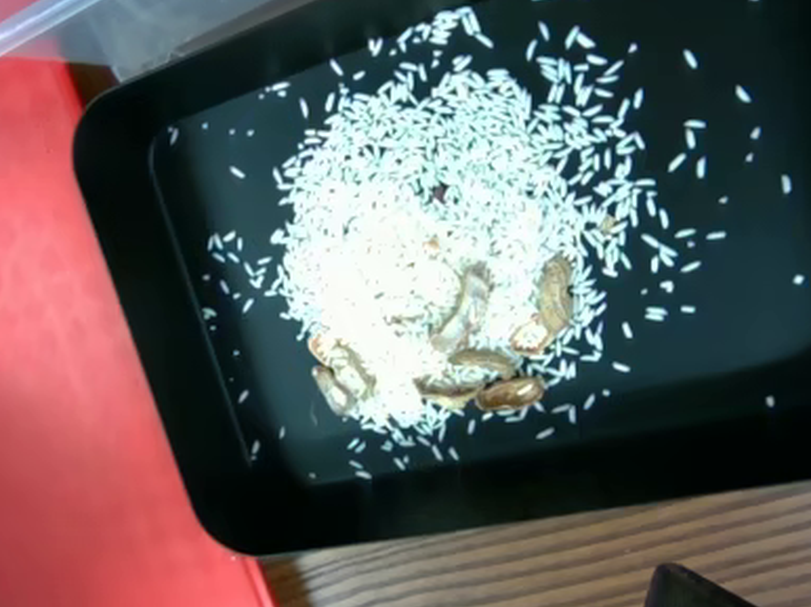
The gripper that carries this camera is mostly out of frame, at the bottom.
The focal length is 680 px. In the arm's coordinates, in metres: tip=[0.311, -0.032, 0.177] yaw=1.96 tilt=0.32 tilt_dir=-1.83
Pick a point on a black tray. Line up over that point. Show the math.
Black tray: pixel (683, 437)
Going straight down, the gripper lands at: (433, 332)
Offset right in the picture ≈ 0.094 m
Offset up in the picture ≈ -0.035 m
Picture right, in the arm's axes = (cos(yaw), sin(yaw)) = (cos(1.96), sin(1.96)) = (-0.379, 0.925)
Picture up, in the arm's axes = (-sin(yaw), cos(yaw)) = (-0.925, -0.379)
Move = offset right × picture right + offset up × picture up = 0.094 × (-0.379, 0.925) + (-0.035) × (-0.925, -0.379) = (-0.003, 0.100) m
Target = tip + move = (0.311, -0.032) + (-0.003, 0.100) = (0.308, 0.068) m
Distance to move = √((-0.003)² + 0.100²) = 0.100 m
Lined up to begin with (within 0.02 m)? 0.100 ≥ 0.02, so no
